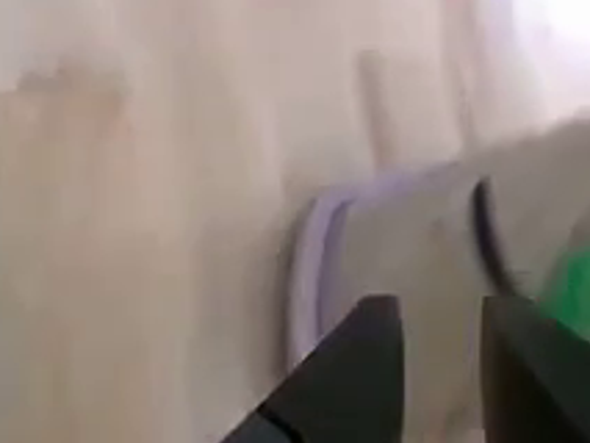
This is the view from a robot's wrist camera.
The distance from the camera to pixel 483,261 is 218 millimeters.
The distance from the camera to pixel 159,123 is 300 millimeters.
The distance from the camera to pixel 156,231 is 291 millimeters.
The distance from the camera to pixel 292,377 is 83 millimeters.
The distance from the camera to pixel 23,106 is 283 millimeters.
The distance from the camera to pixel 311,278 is 286 millimeters.
